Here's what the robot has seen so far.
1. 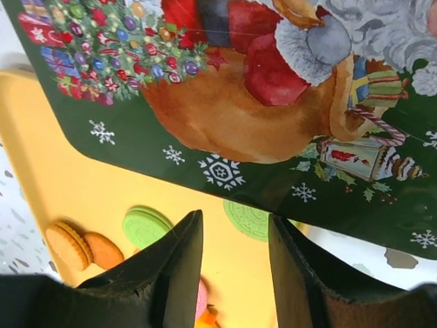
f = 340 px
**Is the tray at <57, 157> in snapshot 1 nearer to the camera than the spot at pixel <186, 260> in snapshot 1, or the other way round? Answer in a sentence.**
Of the spot at pixel <186, 260> in snapshot 1 and the tray at <57, 157> in snapshot 1, the shallower in depth is the spot at pixel <186, 260> in snapshot 1.

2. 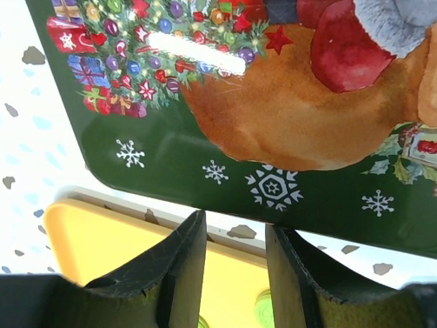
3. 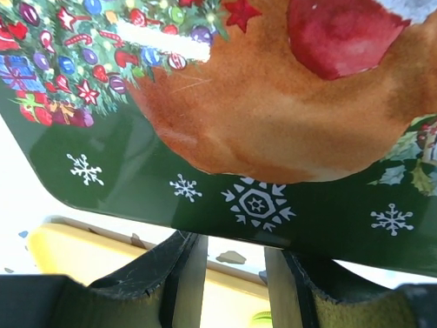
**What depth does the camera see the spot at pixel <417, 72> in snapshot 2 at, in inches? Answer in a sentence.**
The camera is separated from the spot at pixel <417, 72> in snapshot 2 by 2.7 inches.

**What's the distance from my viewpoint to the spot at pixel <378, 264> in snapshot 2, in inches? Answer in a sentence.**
The camera sees the spot at pixel <378, 264> in snapshot 2 at a depth of 7.0 inches.

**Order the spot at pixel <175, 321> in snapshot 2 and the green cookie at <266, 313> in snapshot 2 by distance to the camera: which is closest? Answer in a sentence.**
Weighing the spot at pixel <175, 321> in snapshot 2 against the green cookie at <266, 313> in snapshot 2 for camera distance, the nearer is the spot at pixel <175, 321> in snapshot 2.

